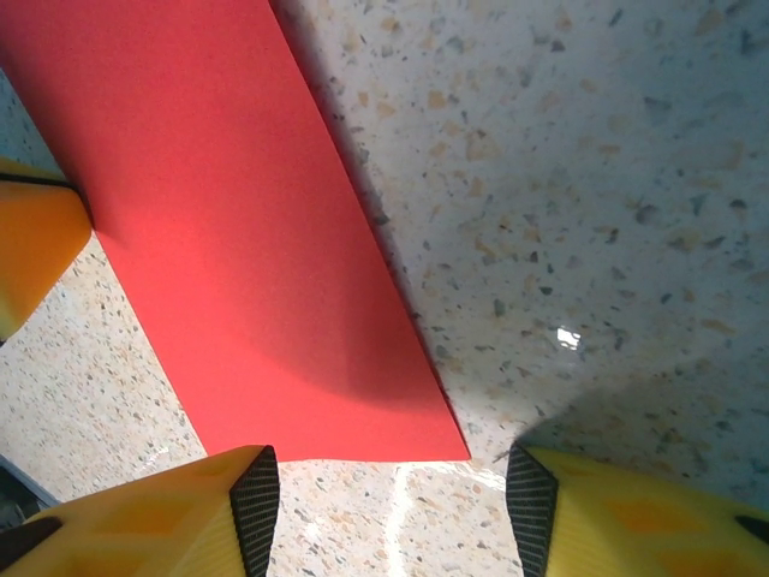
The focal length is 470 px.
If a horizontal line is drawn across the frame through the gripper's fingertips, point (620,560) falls below it.
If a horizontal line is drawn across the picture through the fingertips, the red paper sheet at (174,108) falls above it.
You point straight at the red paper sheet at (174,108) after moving 4.8 cm to the left and 6.3 cm up.
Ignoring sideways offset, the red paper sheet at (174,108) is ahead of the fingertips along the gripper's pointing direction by 4.2 cm.
